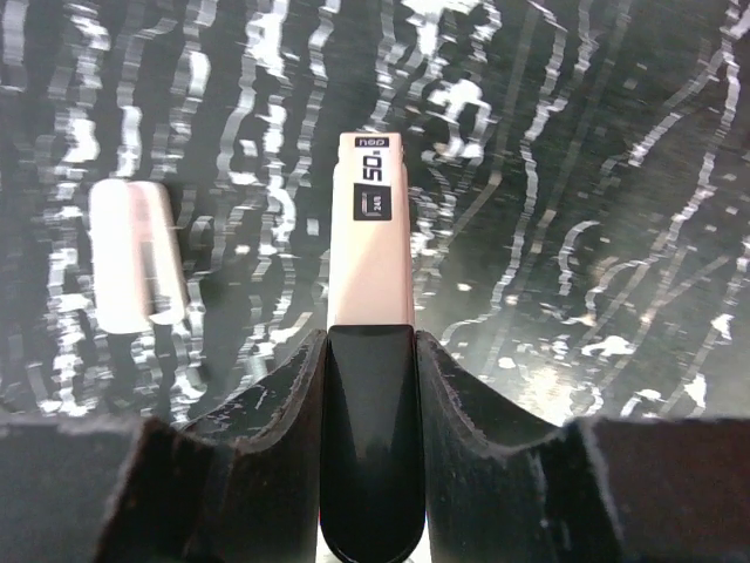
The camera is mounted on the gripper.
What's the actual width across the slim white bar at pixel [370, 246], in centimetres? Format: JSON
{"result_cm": 2.6}
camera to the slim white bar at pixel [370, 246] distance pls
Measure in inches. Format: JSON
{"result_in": 5.9}
